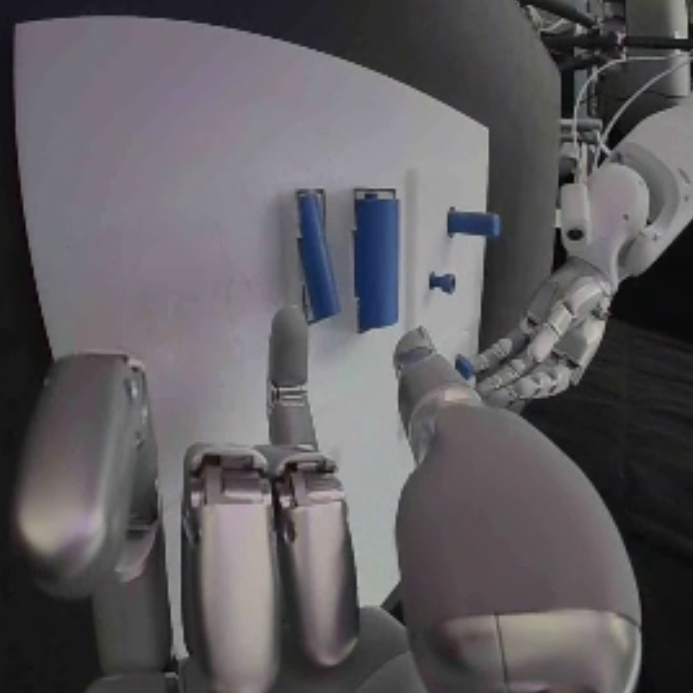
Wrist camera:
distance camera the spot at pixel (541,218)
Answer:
approx. 21.7 inches
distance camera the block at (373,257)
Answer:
approx. 7.5 inches
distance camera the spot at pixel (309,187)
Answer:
approx. 7.2 inches
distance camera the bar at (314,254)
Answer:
approx. 6.7 inches
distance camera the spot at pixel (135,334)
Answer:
approx. 5.0 inches
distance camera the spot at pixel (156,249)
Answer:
approx. 5.1 inches
